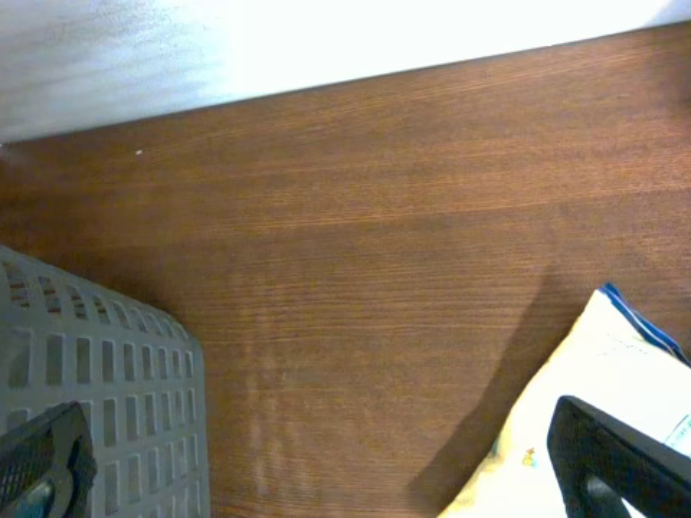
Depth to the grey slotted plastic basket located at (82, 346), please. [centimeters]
28.3
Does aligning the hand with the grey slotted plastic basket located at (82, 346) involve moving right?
No.
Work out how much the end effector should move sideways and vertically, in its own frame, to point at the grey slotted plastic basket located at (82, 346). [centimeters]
14.6 to the left, 10.0 down
